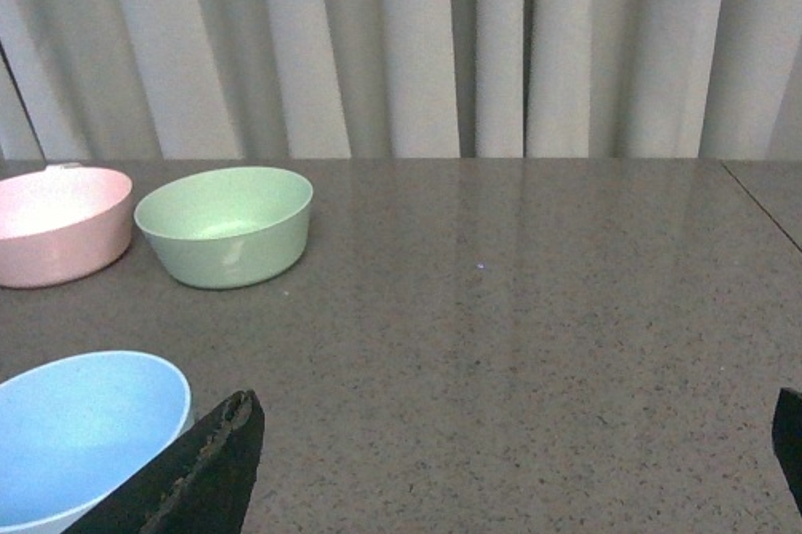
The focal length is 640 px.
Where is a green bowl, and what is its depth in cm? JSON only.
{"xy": [247, 241], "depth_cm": 40.1}
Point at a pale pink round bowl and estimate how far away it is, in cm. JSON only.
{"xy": [53, 209], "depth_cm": 49.3}
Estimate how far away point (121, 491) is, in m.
0.074
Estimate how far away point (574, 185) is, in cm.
56.5
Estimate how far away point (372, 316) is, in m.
0.395
